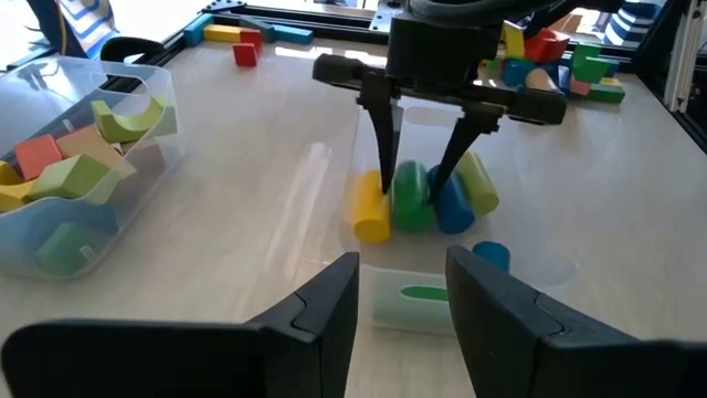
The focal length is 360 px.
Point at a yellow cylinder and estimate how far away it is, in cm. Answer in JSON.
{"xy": [368, 212], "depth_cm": 28.4}
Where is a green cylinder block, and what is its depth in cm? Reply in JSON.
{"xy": [411, 205], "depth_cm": 29.1}
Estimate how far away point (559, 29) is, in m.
0.631
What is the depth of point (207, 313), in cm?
25.2
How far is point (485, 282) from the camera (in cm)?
7.9
